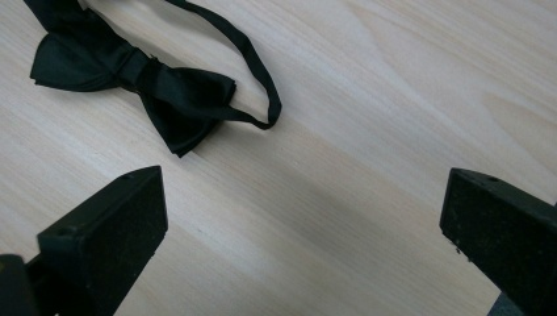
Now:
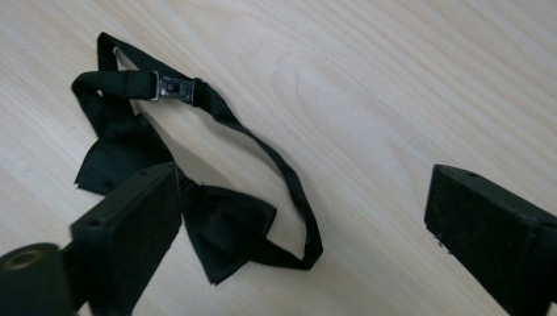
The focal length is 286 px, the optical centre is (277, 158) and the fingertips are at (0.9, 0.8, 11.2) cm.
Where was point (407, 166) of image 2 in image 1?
[368, 24]
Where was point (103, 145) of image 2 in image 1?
[53, 36]
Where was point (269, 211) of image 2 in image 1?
[229, 83]
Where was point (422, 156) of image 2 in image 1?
[384, 11]
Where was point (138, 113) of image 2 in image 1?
[86, 8]
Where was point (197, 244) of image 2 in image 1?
[152, 114]
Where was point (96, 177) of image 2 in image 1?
[52, 69]
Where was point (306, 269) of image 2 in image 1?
[266, 128]
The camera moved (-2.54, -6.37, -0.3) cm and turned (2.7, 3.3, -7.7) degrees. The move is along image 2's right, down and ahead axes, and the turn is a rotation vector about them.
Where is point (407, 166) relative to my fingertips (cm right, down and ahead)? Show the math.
In image 1: (368, 24)
Lens distortion: small
Corrected for the turn = (368, 24) rotated by (-2.7, -3.3, 7.7) degrees = (364, 54)
Disparity in y = 54 − 166 = -112 px
Pixels from centre = 54 − 158 = -104 px
Depth = (focal length × move down − pixels from centre × move ahead) / disparity = (286 × (-6.37) − (-104) × (-0.3)) / (-112) = (-1821.82 − 31.2) / (-112) = -1853.02 / (-112) = 16.5 cm
Right of the camera = (x − centre x) × depth / focal length = (407 − 277) × 16.5 / 286 = 7.5 cm
Down from the camera = (y − centre y) × depth / focal length = (166 − 158) × 16.5 / 286 = 0.5 cm
Offset = (right, down, depth) − fingertips = (7.5, 0.5, 16.5) − (0.9, 0.8, 11.2) = (6.6, -0.3, 5.3) cm
Would closing now pinch that exact spot? no
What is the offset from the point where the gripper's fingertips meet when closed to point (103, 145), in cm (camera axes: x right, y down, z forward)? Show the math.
In image 1: (53, 36)
Lens distortion: small
Corrected for the turn = (53, 36) rotated by (-2.7, -3.3, 7.7) degrees = (49, 16)
Disparity in y = 16 − 145 = -129 px
Pixels from centre = 16 − 158 = -142 px
Depth = (focal length × move down − pixels from centre × move ahead) / disparity = (286 × (-6.37) − (-142) × (-0.3)) / (-129) = (-1821.82 − 42.6) / (-129) = -1864.42 / (-129) = 14.5 cm
Right of the camera = (x − centre x) × depth / focal length = (103 − 277) × 14.5 / 286 = -8.8 cm
Down from the camera = (y − centre y) × depth / focal length = (145 − 158) × 14.5 / 286 = -0.7 cm
Offset = (right, down, depth) − fingertips = (-8.8, -0.7, 14.5) − (0.9, 0.8, 11.2) = (-9.7, -1.5, 3.3) cm
Would closing now pinch that exact spot? no
